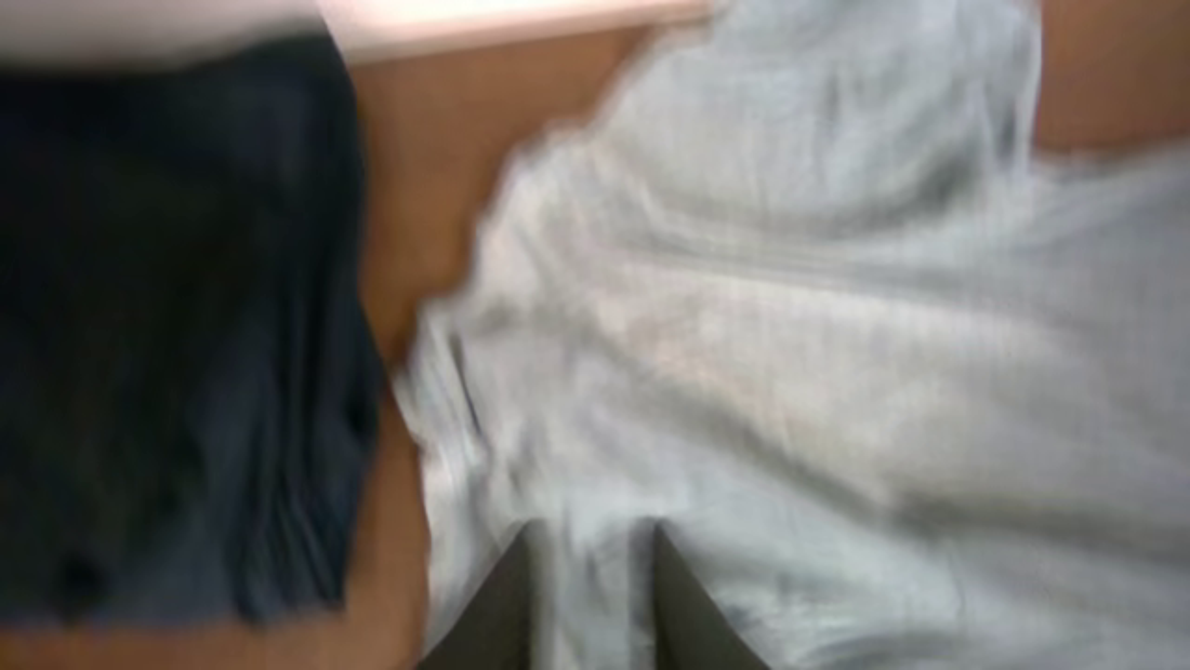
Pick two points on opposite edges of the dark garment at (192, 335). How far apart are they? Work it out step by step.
Physical size ≈ 23.2 cm
Edge pixels: (192, 66), (192, 620)
Apparent size = 620 − 66 = 554 px
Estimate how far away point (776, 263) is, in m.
0.274
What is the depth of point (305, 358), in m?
0.244
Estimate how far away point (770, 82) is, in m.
0.290
